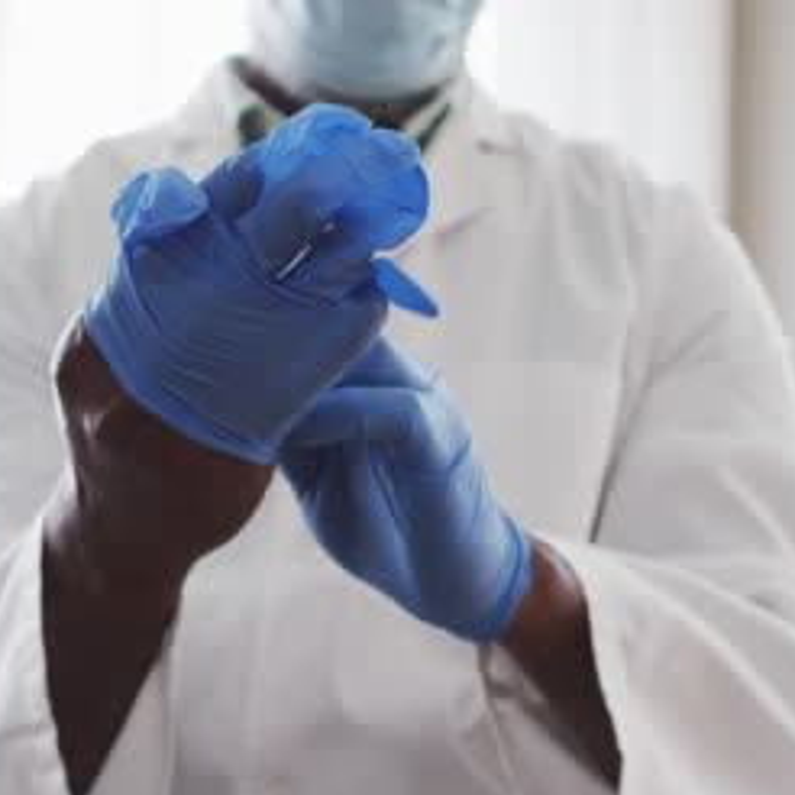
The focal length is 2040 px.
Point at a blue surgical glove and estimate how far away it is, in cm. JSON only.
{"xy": [260, 276], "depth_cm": 75.5}
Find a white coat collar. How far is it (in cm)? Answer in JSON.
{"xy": [441, 153], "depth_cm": 113.9}
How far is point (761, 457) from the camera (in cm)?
103.7
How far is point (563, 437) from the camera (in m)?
1.072
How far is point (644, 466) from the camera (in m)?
1.062
